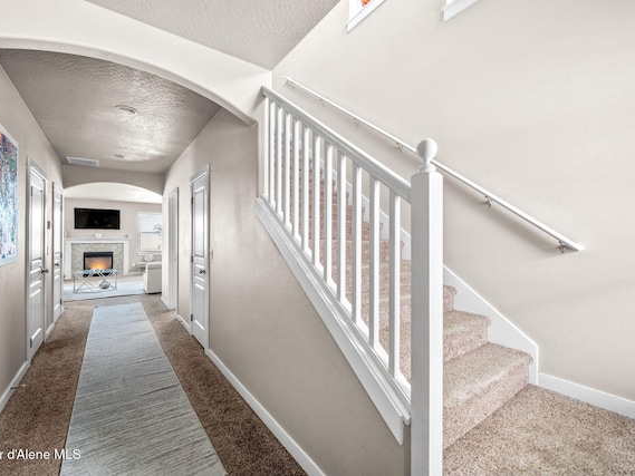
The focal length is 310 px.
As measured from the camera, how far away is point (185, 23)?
1815 millimetres

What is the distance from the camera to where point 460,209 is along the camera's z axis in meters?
2.10

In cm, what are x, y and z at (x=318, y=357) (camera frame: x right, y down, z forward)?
(1, 62, 159)

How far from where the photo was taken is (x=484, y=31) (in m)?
1.94

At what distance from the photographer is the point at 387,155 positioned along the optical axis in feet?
8.44

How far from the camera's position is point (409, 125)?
242 centimetres

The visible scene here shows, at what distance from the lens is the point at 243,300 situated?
251cm

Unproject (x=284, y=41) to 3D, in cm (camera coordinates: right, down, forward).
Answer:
(-22, -127, 200)

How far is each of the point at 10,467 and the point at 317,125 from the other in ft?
8.29

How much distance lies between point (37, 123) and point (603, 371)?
5.40 metres

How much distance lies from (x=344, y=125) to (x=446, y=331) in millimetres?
2114

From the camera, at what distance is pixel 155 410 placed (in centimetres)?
231

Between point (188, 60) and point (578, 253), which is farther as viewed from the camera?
point (188, 60)

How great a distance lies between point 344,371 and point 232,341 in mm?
1630

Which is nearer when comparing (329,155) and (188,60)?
(329,155)

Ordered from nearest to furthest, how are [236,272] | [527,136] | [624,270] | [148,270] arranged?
[624,270]
[527,136]
[236,272]
[148,270]

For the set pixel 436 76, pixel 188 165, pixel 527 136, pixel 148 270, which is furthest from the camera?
pixel 148 270

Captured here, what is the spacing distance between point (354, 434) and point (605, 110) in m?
1.95

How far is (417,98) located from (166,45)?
68.9 inches

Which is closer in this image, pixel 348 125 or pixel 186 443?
pixel 186 443

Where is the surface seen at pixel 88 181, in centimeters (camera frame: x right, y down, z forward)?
(-416, -103, 569)

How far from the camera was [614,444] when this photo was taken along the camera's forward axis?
1254 mm

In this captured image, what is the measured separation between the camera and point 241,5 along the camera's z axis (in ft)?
5.49
